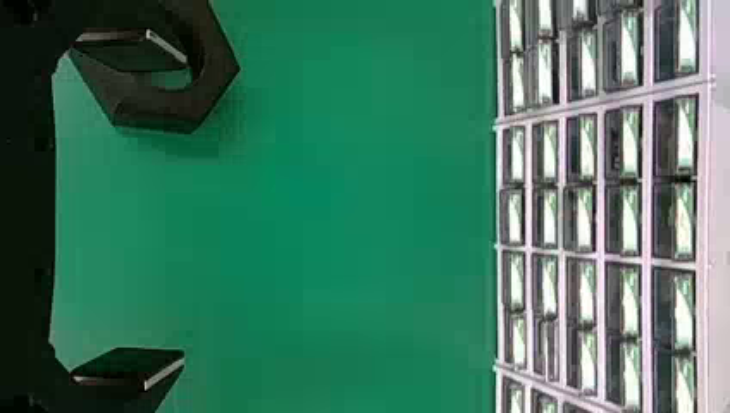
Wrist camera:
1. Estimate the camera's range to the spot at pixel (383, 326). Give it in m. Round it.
It's roughly 0.41 metres from the lens.
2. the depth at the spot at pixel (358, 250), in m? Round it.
Approximately 0.39 metres.
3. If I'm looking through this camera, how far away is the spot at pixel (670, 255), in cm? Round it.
Close to 35 centimetres.
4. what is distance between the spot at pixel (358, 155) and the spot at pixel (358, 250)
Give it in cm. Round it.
Approximately 10 centimetres.
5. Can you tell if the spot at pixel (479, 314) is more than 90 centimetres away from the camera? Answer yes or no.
No
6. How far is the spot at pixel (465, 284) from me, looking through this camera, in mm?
About 480 millimetres.
